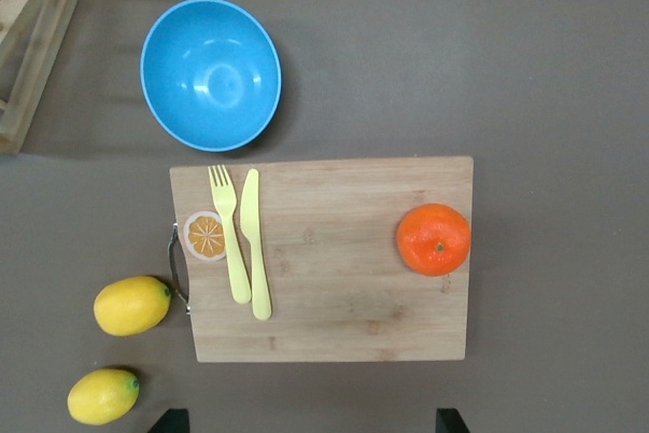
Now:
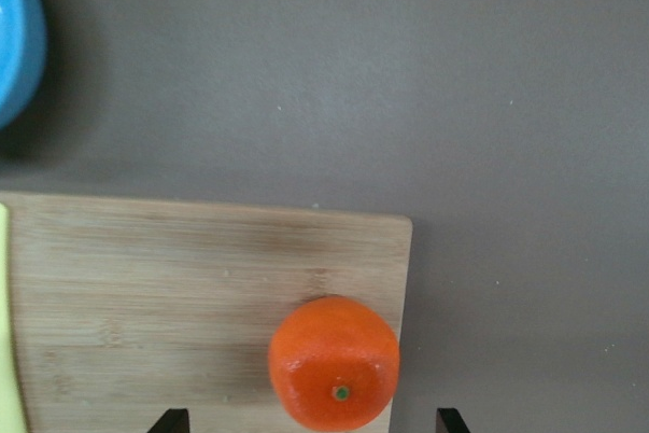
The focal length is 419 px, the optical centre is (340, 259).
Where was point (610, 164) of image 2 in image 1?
[603, 107]
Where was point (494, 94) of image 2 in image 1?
[519, 74]
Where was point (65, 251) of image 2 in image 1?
[285, 192]
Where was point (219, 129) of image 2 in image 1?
[359, 117]
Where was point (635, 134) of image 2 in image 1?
[619, 85]
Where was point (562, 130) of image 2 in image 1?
[566, 90]
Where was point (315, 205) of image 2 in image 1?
[415, 154]
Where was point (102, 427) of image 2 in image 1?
[305, 290]
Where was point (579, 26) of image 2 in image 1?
[571, 24]
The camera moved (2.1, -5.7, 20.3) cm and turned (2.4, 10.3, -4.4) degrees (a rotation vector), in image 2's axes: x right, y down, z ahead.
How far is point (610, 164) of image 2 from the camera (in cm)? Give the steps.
Match in image 1: (603, 107)
Lens distortion: small
Corrected for the turn = (603, 107) rotated by (-2.4, -10.3, 4.4) degrees = (514, 155)
Parallax in x = 514 − 610 = -96 px
Pixels from centre = 514 − 340 = 174 px
Depth = (focal length × move right − pixels from centre × move ahead) / parallax = (419 × 2.1 − 174 × 20.3) / (-96) = (879.9 − 3532.2) / (-96) = -2652.3 / (-96) = 27.6 cm
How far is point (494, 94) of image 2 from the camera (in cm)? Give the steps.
Match in image 1: (519, 74)
Lens distortion: small
Corrected for the turn = (519, 74) rotated by (-2.4, -10.3, 4.4) degrees = (445, 115)
Parallax in x = 445 − 494 = -49 px
Pixels from centre = 445 − 340 = 105 px
Depth = (focal length × move right − pixels from centre × move ahead) / parallax = (419 × 2.1 − 105 × 20.3) / (-49) = (879.9 − 2131.5) / (-49) = -1251.6 / (-49) = 25.5 cm
